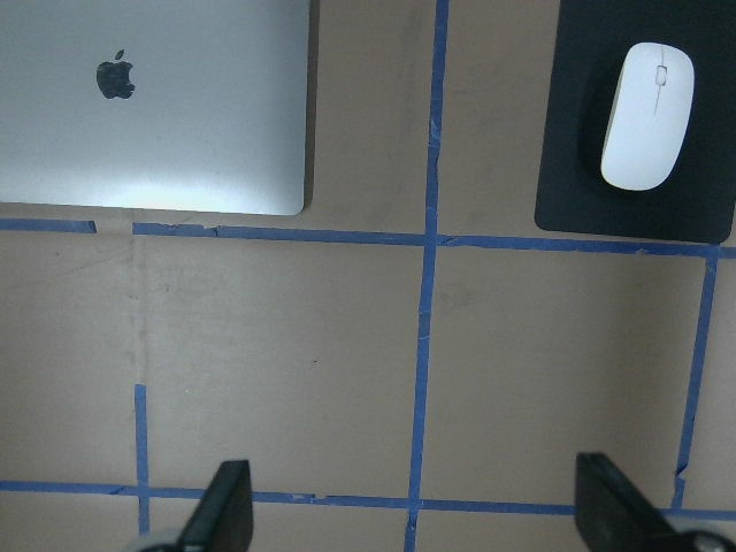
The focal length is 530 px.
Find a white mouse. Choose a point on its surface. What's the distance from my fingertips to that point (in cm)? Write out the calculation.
Where the fingertips would meet: pixel (409, 468), depth ≈ 16.0 cm
White mouse: pixel (652, 100), depth ≈ 40.5 cm
Ahead = object depth - fingertip depth = 40.5 - 16.0 = 24.5 cm
Right of the fingertips ≈ 20.2 cm
Down from the fingertips ≈ -19.1 cm
Straight-line distance = √(ahead² + right² + down²) = √(24.5² + 20.2² + (-19.1)²) = 37.1 cm
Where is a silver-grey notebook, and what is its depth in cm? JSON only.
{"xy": [144, 104], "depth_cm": 42.7}
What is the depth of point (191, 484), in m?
0.487
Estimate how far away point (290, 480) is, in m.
0.485
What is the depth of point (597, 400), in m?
0.469
